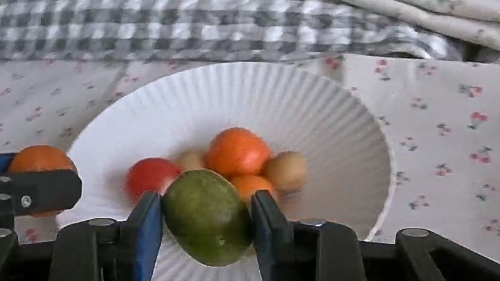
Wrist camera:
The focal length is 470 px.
I'm curious how wide the green fruit at (206, 214) is. Tell me briefly. -> I'd estimate 3 centimetres.
Need depth of the orange fruit at (237, 152) from the camera. Tell me briefly. -> I'd estimate 30 centimetres.
How far back from the lens is the white ribbed plate? Tell me briefly. -> About 34 centimetres.
